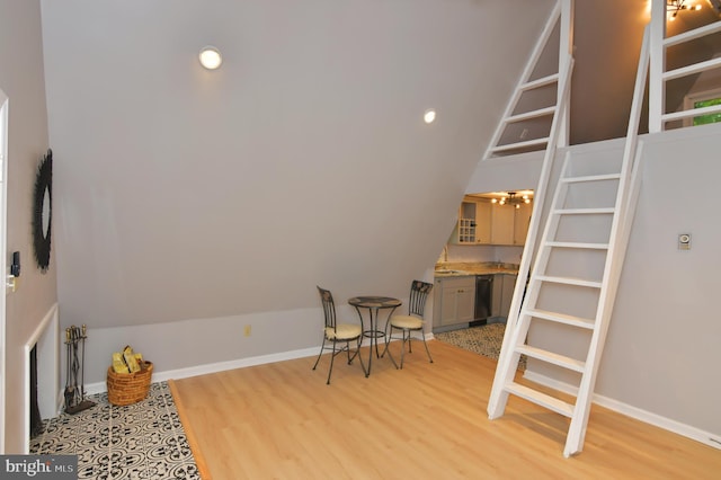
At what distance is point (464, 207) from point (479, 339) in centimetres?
213

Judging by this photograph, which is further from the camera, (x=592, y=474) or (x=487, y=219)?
(x=487, y=219)

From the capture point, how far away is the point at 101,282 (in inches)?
128

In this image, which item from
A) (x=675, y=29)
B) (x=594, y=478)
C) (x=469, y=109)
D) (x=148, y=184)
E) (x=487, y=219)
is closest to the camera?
(x=594, y=478)

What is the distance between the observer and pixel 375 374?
4.06 meters

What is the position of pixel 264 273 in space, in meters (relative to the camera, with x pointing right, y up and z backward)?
(-0.95, -0.33, -3.94)

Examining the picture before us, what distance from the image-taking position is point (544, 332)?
3.75 meters

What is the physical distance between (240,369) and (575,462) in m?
3.08

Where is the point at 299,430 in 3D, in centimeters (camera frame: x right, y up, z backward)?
(-45, -139, -289)

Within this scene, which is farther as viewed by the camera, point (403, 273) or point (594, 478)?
point (403, 273)

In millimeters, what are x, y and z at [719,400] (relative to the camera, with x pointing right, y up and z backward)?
(2473, -1107, -2740)

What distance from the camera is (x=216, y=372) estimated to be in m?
4.04

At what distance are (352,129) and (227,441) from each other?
2.46 metres

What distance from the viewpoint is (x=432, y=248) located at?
16.2 feet

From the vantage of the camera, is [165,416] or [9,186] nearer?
[9,186]

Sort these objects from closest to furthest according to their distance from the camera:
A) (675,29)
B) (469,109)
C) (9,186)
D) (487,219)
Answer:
(9,186), (469,109), (675,29), (487,219)

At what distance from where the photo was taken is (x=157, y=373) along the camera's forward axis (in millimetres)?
3787

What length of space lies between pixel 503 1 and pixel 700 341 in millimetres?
2930

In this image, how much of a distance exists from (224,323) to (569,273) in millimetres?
3372

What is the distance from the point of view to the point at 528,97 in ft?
13.5

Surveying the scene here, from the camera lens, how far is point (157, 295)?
3.58 m

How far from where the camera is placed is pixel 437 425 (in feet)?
9.84

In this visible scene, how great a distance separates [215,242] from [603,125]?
15.5ft
